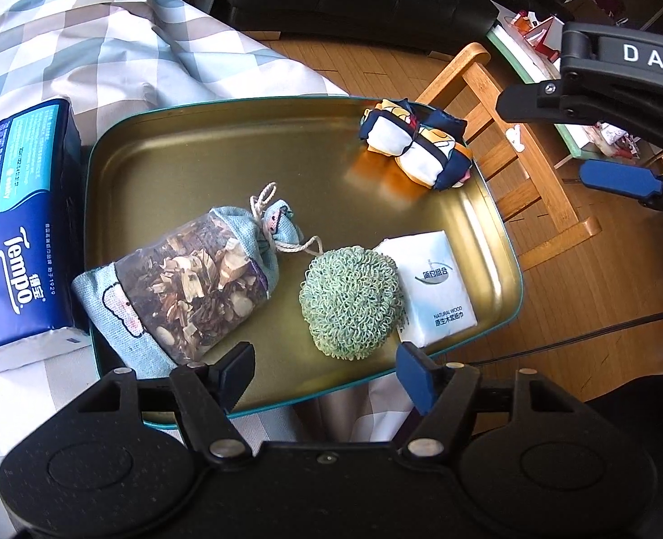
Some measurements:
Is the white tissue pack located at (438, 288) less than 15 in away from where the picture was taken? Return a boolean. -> true
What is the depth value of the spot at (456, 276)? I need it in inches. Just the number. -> 8.8
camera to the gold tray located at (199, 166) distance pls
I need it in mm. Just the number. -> 222
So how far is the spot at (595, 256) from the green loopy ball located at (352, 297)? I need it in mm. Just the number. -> 1434
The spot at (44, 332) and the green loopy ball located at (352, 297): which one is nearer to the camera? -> spot at (44, 332)
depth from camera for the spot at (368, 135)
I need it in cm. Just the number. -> 24.7
